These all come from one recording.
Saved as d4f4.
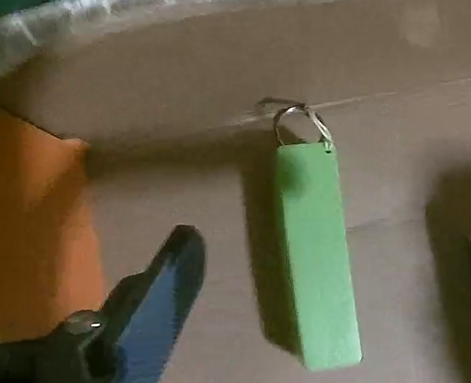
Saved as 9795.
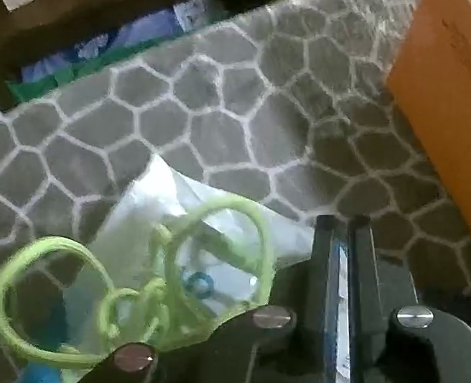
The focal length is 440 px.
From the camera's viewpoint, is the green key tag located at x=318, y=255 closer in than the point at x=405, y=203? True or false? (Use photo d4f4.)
true
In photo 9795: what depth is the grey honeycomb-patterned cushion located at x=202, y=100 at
24.0 cm
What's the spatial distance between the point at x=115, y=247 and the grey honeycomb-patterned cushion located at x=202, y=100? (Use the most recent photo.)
9.2 cm
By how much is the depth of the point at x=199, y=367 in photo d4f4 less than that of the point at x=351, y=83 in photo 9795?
4.5 cm
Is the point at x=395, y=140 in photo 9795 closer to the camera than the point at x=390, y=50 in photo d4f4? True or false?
false
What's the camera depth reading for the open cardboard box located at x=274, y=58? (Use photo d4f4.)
15.3 cm
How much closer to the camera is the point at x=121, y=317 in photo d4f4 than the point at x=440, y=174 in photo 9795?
13.3 cm
